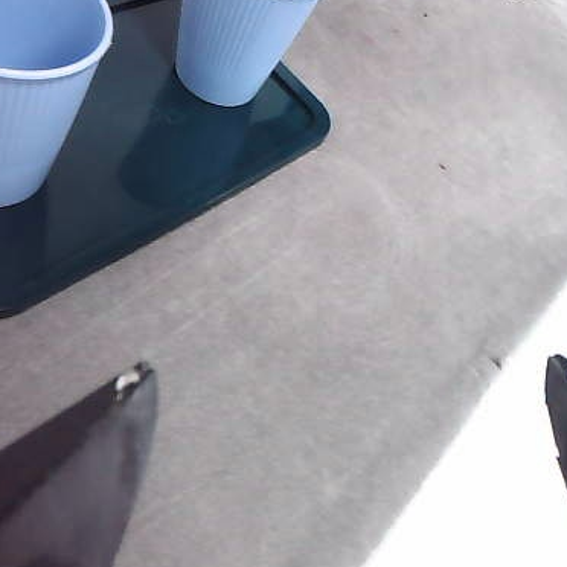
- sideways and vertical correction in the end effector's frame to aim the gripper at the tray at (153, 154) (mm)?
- Left 120 mm, then down 41 mm.
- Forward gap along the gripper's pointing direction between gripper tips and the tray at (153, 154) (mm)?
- 293 mm.
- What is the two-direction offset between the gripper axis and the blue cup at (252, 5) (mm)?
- Left 57 mm, then up 45 mm.
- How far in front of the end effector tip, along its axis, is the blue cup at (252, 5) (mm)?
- 294 mm.
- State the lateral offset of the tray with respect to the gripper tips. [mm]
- Left 120 mm.
